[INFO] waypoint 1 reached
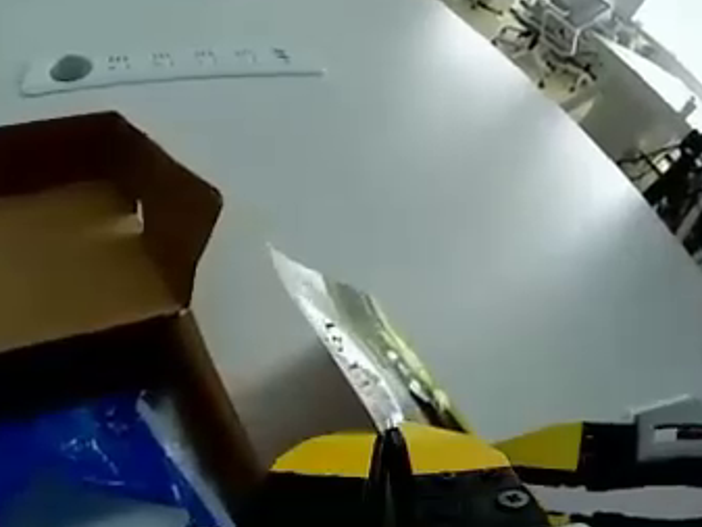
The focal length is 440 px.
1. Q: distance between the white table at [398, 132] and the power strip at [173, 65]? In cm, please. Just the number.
22.2
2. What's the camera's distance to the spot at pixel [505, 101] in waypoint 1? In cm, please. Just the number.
55.9
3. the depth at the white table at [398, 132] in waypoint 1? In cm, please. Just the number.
40.2
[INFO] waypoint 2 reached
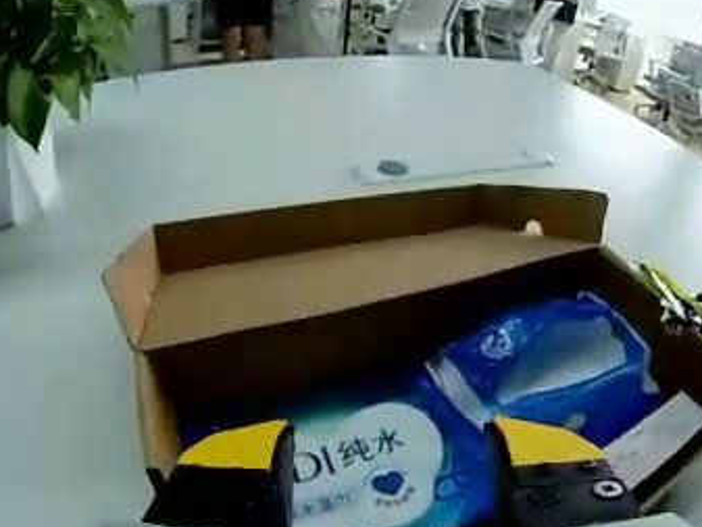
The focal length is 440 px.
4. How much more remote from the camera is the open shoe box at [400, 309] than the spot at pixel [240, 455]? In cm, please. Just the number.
13.7
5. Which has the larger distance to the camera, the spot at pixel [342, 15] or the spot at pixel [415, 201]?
spot at pixel [342, 15]
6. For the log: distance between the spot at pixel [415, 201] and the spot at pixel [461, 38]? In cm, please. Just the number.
339.9
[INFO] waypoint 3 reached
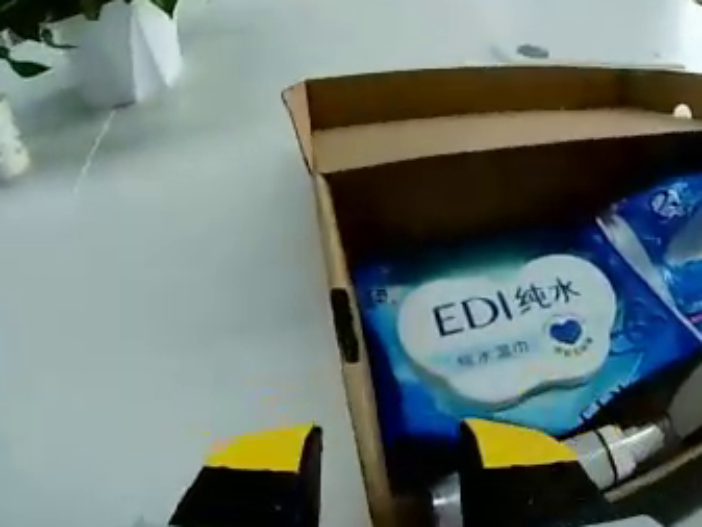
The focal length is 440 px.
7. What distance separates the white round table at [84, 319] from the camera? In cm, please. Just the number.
25.9
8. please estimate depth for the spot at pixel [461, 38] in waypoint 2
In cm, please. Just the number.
316.6
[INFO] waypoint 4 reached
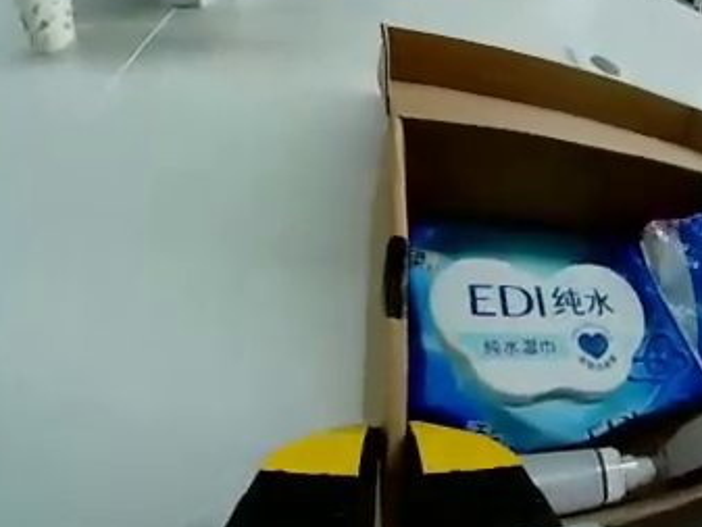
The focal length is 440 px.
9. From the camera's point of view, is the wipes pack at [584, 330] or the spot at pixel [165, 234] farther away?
spot at pixel [165, 234]
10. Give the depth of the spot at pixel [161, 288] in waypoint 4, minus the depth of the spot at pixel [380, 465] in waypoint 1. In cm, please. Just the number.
12.4
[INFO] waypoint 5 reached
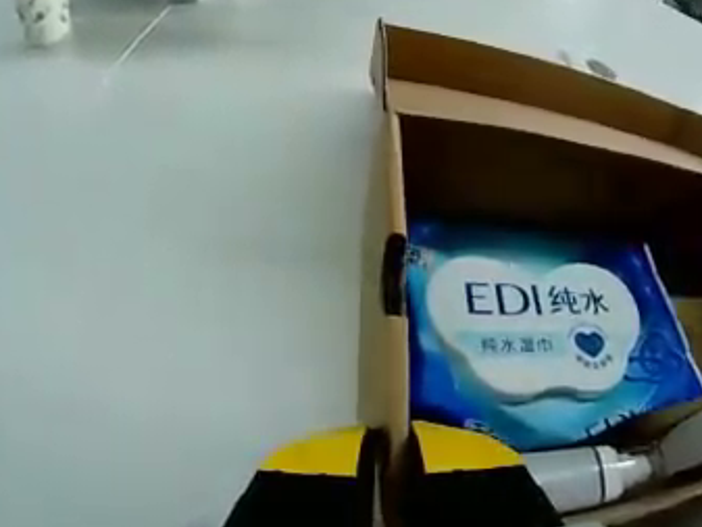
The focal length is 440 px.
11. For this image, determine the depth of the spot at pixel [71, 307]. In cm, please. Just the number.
20.1
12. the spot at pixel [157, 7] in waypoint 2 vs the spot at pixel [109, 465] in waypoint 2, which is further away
spot at pixel [157, 7] in waypoint 2
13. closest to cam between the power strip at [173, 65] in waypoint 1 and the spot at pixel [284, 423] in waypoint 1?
spot at pixel [284, 423] in waypoint 1
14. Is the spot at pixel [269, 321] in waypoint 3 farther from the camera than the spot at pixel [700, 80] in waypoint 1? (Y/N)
N
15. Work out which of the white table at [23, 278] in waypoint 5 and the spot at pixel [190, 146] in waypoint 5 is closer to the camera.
white table at [23, 278] in waypoint 5
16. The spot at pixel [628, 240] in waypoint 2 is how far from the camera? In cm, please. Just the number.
43.2
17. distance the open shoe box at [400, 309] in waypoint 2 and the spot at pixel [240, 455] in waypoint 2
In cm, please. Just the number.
14.8
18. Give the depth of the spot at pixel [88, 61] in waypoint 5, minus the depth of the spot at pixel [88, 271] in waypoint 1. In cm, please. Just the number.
18.5
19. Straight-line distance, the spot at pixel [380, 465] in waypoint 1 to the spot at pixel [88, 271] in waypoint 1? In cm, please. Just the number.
12.2
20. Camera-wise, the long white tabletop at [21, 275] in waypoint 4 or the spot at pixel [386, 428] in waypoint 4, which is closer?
spot at pixel [386, 428] in waypoint 4
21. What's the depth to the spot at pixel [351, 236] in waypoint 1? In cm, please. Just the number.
30.3
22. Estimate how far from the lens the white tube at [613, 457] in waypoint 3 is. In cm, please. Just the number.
15.1
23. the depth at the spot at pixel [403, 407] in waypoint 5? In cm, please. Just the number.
10.5
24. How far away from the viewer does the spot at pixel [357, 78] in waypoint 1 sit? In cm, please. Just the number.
43.9
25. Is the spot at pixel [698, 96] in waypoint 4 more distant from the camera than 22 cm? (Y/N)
Y
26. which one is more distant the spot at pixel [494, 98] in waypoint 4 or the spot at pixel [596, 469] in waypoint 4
spot at pixel [494, 98] in waypoint 4
